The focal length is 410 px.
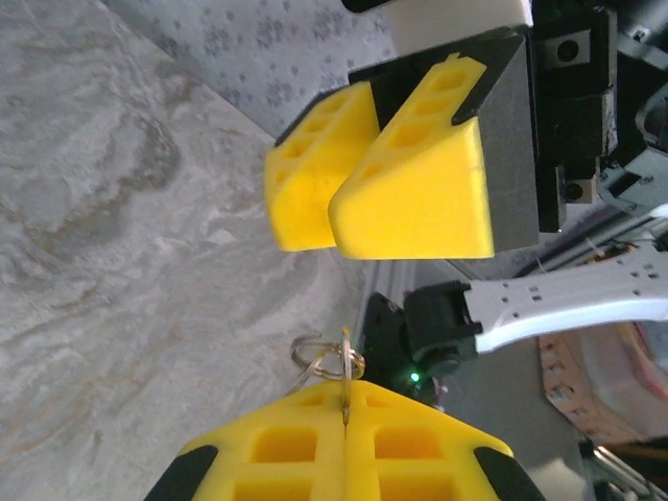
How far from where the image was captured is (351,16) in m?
0.556

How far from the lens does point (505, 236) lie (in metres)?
0.107

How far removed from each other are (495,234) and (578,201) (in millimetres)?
61

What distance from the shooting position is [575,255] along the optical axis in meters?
0.690

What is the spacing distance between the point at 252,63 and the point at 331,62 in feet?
0.408

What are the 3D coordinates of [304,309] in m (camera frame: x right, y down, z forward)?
(-0.042, 0.070, 0.489)

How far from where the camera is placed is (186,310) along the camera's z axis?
395mm

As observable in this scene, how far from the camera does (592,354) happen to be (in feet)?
2.293

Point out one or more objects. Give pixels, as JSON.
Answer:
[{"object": "key", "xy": [346, 380]}]

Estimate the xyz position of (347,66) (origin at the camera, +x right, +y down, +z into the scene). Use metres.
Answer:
(0.012, -0.272, 0.601)

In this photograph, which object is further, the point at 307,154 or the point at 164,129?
the point at 164,129

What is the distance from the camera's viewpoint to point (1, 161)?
358mm

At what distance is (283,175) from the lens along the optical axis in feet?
0.382

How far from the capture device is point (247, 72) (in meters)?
0.634

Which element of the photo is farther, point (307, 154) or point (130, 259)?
point (130, 259)

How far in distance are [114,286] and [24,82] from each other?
0.786ft

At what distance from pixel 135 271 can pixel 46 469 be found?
0.551 feet

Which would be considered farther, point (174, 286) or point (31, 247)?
point (174, 286)
